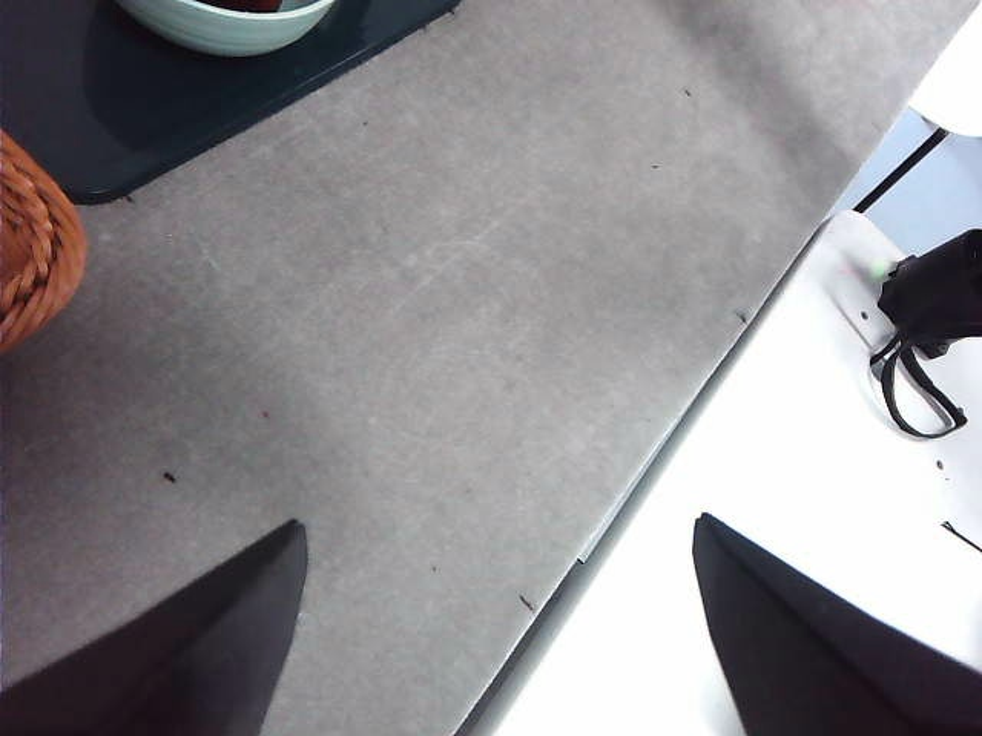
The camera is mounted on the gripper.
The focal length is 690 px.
<question>Turn this picture through a full turn: is the woven wicker basket seen at x=42, y=236 then on the right or left of it?
(1) left
(2) right</question>
<answer>1</answer>
<question>After mirroring the image top-to-bottom, is the bowl seen at x=200, y=26 on the right or left side?
(1) left
(2) right</question>
<answer>1</answer>
